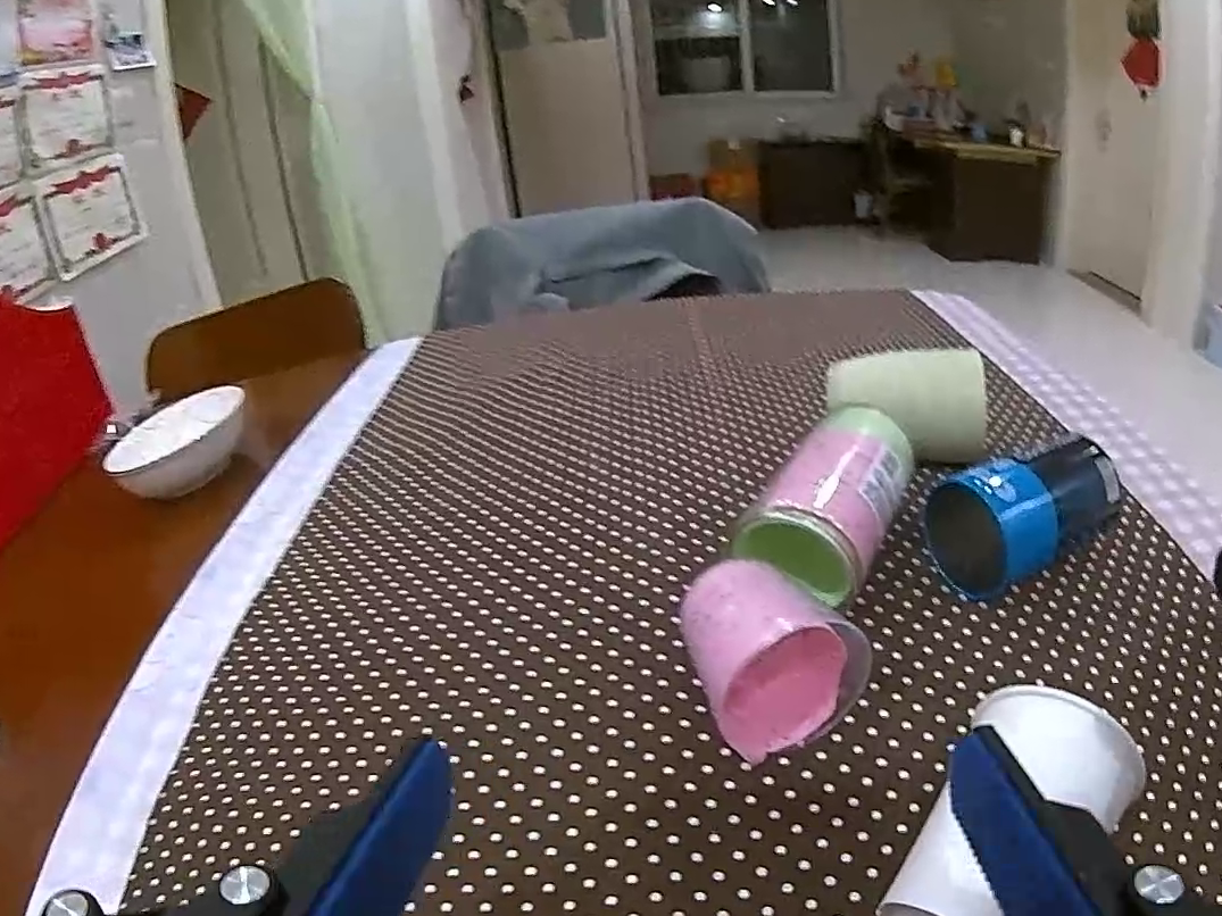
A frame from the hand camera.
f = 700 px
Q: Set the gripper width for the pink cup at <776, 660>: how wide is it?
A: around 2.4 in
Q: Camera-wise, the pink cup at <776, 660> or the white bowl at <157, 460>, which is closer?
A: the pink cup
